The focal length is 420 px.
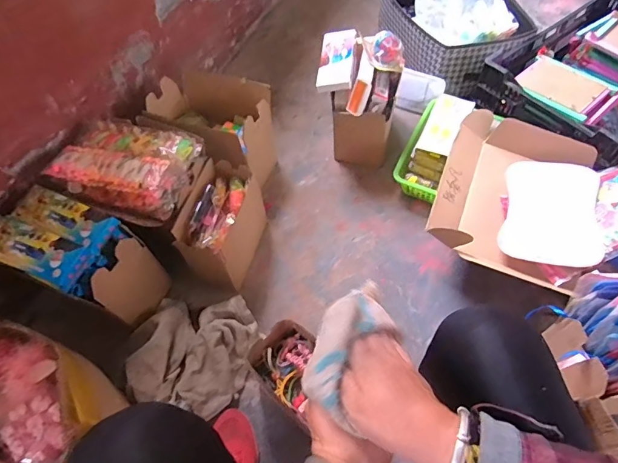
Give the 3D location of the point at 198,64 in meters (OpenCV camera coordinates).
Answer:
(-0.314, -0.482, 1.238)

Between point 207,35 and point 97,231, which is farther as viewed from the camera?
point 207,35

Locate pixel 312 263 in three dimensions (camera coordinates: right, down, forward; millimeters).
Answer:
(11, 73, 965)

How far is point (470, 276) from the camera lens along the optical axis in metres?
0.909

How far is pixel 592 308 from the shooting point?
0.607m

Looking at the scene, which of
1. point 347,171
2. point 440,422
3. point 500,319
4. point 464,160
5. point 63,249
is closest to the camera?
point 440,422

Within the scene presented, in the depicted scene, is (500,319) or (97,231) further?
(97,231)

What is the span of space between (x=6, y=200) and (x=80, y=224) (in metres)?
0.186

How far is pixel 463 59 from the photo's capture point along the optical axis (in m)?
1.113

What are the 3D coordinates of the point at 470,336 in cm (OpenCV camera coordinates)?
(16.6, 10.7, 41.4)

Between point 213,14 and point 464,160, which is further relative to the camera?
point 213,14

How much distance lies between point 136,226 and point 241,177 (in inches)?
9.18

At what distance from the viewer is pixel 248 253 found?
2.919 feet

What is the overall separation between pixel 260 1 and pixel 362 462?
146.5 centimetres

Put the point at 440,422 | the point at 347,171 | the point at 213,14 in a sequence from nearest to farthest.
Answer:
the point at 440,422
the point at 347,171
the point at 213,14

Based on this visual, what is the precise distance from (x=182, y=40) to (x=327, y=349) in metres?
1.024

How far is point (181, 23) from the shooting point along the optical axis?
1.097m

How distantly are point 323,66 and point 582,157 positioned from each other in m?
0.639

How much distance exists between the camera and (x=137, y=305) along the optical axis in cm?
84.8

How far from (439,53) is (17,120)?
0.976m

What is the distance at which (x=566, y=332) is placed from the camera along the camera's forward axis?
26.18 inches

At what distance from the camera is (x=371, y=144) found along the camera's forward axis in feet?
3.312

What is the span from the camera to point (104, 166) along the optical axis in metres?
0.807
